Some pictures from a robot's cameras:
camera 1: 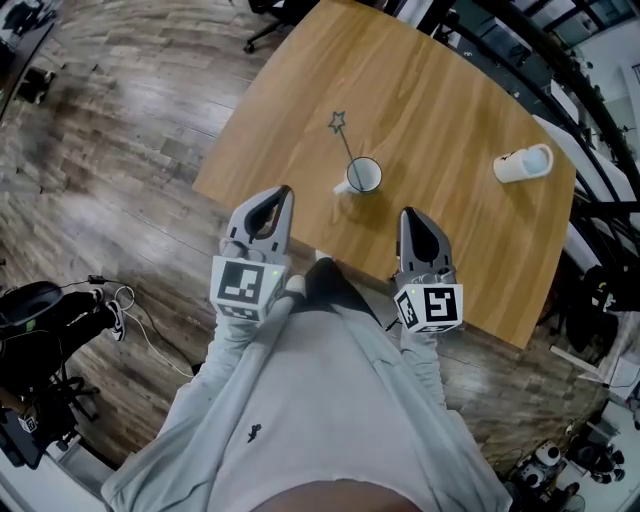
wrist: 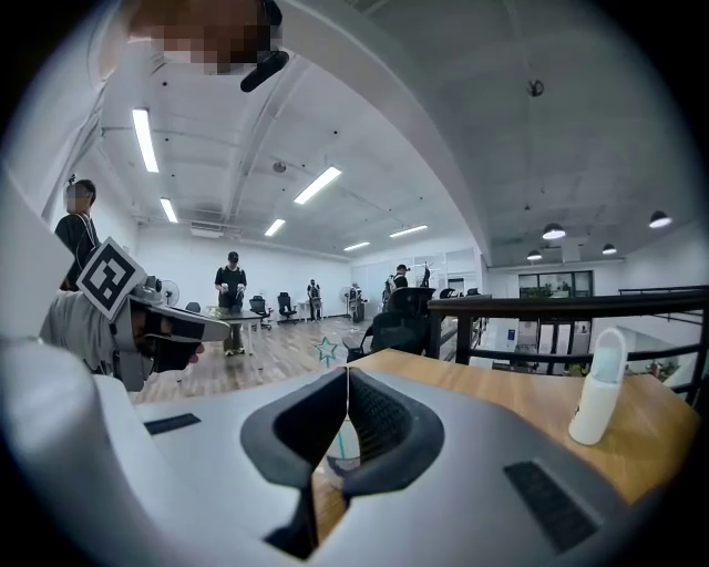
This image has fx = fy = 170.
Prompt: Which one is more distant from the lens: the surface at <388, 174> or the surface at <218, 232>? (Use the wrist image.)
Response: The surface at <218, 232>.

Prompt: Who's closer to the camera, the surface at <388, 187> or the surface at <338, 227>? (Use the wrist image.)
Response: The surface at <388, 187>.

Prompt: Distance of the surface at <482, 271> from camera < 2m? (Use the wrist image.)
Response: No.

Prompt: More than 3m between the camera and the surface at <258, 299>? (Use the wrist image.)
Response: Yes.

